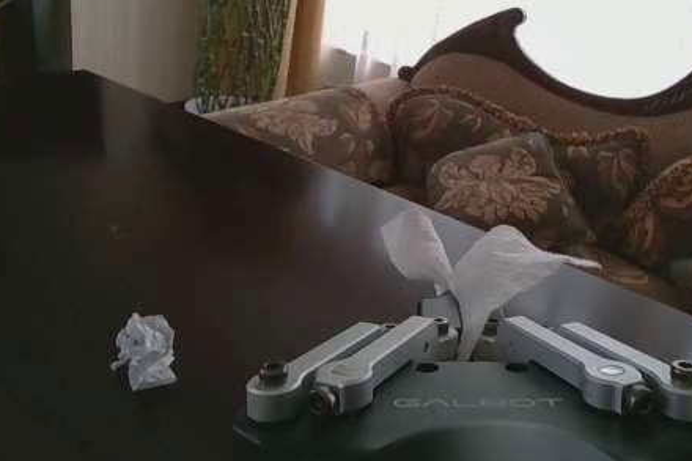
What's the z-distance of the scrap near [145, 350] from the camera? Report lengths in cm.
about 34.1 centimeters
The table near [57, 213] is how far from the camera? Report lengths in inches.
about 19.4 inches
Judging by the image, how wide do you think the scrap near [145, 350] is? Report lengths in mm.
about 31 millimeters
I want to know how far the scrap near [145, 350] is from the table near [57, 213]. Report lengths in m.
about 0.217 meters
